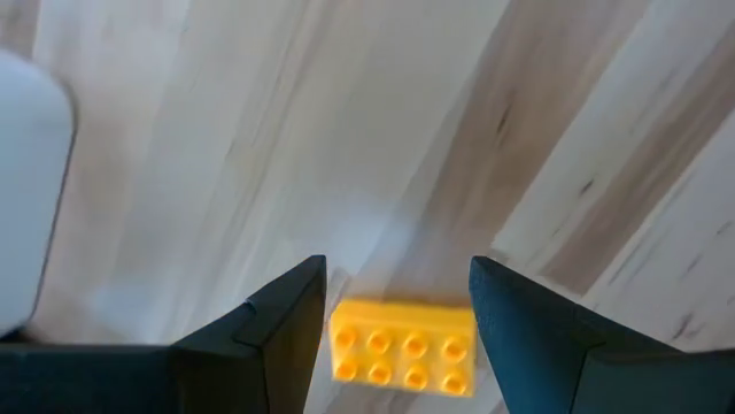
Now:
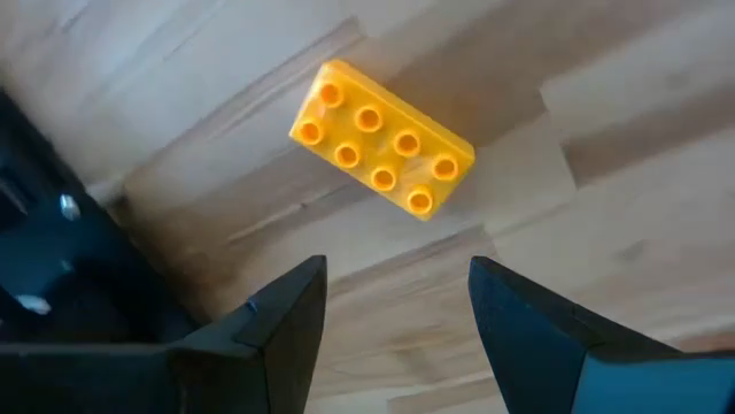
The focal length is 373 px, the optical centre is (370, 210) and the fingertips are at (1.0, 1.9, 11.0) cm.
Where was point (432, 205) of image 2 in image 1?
[466, 381]
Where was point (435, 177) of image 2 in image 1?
[452, 359]
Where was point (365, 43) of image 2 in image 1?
[352, 280]
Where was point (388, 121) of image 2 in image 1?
[393, 336]
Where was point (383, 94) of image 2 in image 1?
[381, 315]
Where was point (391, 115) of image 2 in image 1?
[392, 331]
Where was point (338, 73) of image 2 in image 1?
[342, 319]
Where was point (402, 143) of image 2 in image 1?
[412, 347]
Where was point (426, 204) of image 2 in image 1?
[461, 382]
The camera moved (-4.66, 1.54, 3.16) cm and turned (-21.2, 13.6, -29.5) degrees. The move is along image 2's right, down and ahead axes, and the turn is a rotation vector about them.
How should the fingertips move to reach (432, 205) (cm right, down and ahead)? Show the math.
Same point in image 1: (466, 381)
Lens distortion: small
Corrected for the turn = (466, 381) rotated by (21.2, -13.6, 29.5) degrees = (321, 237)
Disparity in x = 321 - 432 = -111 px
Pixels from centre = 321 - 370 = -49 px
Depth = (focal length · move right - pixels from centre · move ahead) / disparity = (373 · (-4.66) - (-49) · 3.16) / (-111) = (-1738.18 - (-154.84)) / (-111) = -1583.34 / (-111) = 14.3 cm
Right of the camera = (x - centre x) · depth / focal length = (432 - 370) · 14.3 / 373 = 2.4 cm
Down from the camera = (y - centre y) · depth / focal length = (205 - 210) · 14.3 / 373 = -0.2 cm
From the fingertips = (right, down, depth) - fingertips = (2.4, -0.2, 14.3) - (1.0, 1.9, 11.0) = (1.4, -2.1, 3.3) cm
Between the fingers? no
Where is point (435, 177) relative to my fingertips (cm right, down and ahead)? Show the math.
Same point in image 1: (452, 359)
Lens distortion: small
Corrected for the turn = (452, 359) rotated by (21.2, -13.6, 29.5) degrees = (319, 216)
Disparity in x = 319 - 435 = -116 px
Pixels from centre = 319 - 370 = -51 px
Depth = (focal length · move right - pixels from centre · move ahead) / disparity = (373 · (-4.66) - (-51) · 3.16) / (-116) = (-1738.18 - (-161.16)) / (-116) = -1577.02 / (-116) = 13.6 cm
Right of the camera = (x - centre x) · depth / focal length = (435 - 370) · 13.6 / 373 = 2.4 cm
Down from the camera = (y - centre y) · depth / focal length = (177 - 210) · 13.6 / 373 = -1.2 cm
From the fingertips = (right, down, depth) - fingertips = (2.4, -1.2, 13.6) - (1.0, 1.9, 11.0) = (1.4, -3.1, 2.6) cm
Between the fingers? no
